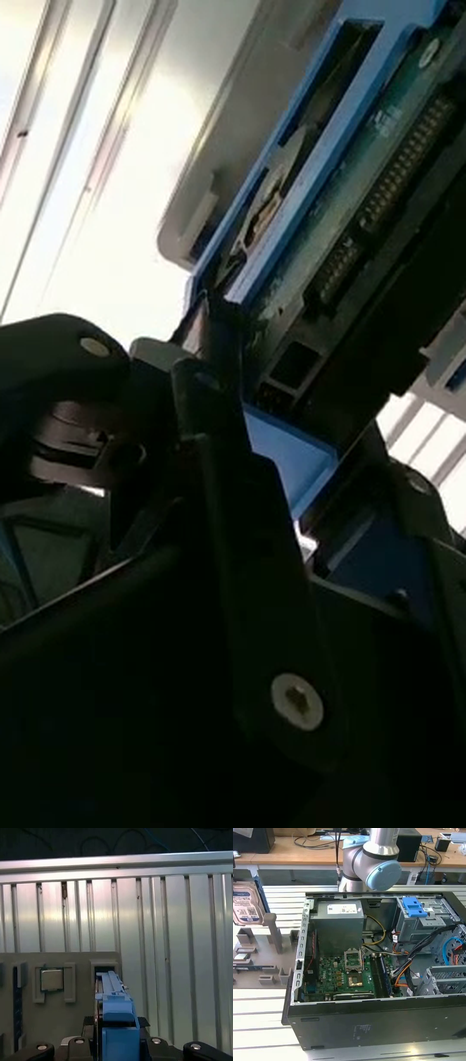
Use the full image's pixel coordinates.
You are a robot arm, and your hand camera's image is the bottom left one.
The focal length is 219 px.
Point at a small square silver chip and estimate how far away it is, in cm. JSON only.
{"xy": [52, 980], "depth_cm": 33.1}
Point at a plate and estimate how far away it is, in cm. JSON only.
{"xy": [8, 962], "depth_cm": 33.6}
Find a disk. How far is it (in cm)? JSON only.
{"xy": [114, 997], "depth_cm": 14.6}
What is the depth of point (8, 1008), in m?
0.34
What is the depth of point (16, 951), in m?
0.35
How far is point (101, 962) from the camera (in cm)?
32.3
